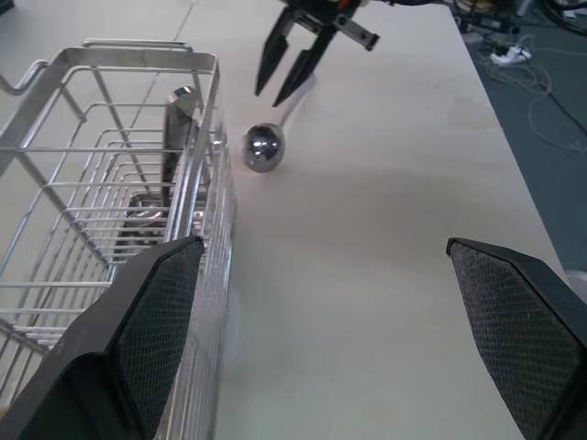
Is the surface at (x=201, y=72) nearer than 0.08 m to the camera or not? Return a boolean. False
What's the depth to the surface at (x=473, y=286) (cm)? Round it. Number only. 9
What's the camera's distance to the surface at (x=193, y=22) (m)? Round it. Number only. 0.49
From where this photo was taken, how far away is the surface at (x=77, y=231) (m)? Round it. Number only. 0.21
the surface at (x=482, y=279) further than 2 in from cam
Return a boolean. True
